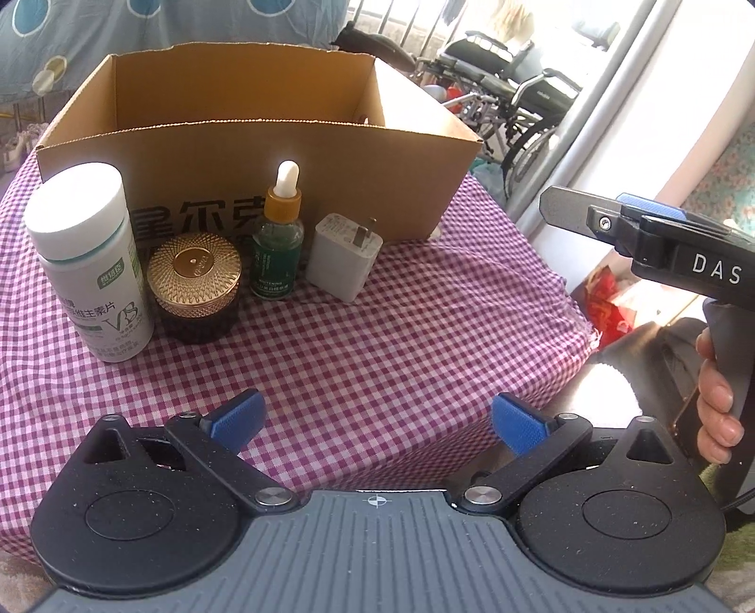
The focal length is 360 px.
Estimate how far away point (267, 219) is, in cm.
17.6
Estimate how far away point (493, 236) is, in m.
0.352
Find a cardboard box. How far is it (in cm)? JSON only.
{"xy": [197, 124], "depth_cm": 13.9}
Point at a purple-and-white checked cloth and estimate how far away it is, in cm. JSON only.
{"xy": [378, 390], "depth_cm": 20.5}
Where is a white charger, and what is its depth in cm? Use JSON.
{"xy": [344, 247], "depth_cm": 20.6}
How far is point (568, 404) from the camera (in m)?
0.276
